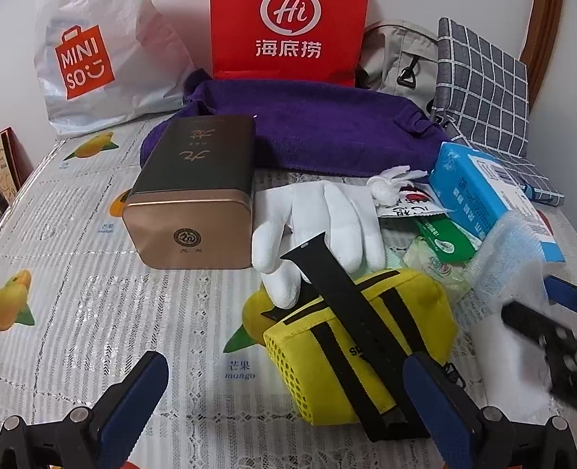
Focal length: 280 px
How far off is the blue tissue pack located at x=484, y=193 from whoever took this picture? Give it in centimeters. 20.5cm.
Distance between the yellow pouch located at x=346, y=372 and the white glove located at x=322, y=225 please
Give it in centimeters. 9.4cm.
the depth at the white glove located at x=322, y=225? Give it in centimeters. 18.5cm.
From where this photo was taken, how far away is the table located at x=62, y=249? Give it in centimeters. 19.3cm.
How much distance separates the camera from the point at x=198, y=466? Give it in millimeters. 104mm.
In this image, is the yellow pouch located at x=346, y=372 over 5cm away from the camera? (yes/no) Yes.
